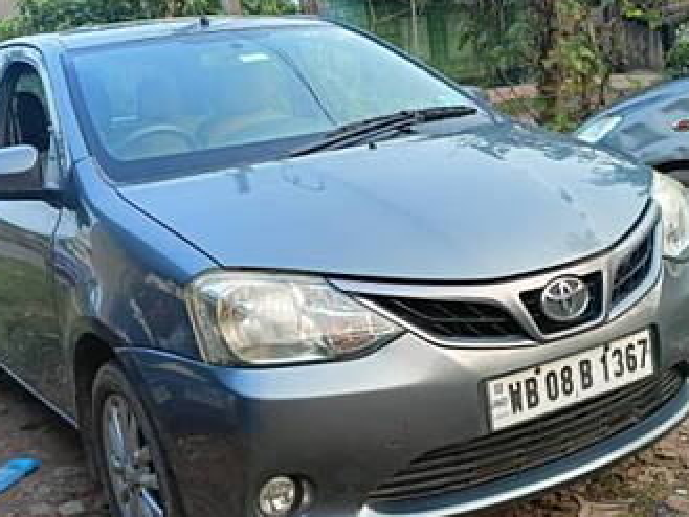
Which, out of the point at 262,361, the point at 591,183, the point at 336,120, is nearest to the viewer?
the point at 262,361

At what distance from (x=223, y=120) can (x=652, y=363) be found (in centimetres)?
160

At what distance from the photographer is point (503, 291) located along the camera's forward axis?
2.46 m

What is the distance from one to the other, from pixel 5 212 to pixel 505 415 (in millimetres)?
2157

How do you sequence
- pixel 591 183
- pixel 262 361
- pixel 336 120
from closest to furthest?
pixel 262 361 < pixel 591 183 < pixel 336 120

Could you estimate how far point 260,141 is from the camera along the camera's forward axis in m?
3.34

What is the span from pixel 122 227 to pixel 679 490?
1.89 meters

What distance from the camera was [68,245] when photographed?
3130mm

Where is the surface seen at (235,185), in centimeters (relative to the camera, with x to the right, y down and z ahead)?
(-31, -21, 295)

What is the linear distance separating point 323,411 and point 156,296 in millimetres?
561

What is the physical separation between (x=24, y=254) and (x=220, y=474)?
1.47 m

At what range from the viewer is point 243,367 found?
2.40 meters

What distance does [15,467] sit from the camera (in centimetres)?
404

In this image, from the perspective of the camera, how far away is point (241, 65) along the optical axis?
3.70 metres

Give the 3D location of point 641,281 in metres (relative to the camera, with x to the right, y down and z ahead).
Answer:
(0.79, 0.06, 2.75)

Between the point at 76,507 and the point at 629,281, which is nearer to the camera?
the point at 629,281

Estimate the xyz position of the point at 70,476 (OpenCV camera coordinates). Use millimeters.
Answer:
(-1046, 831, 3923)

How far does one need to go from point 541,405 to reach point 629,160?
1.10 m

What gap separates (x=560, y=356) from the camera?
2.51 metres

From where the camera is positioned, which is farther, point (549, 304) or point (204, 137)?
point (204, 137)

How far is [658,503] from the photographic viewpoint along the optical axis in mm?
3152

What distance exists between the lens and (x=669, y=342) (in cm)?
276

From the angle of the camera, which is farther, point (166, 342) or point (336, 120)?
point (336, 120)
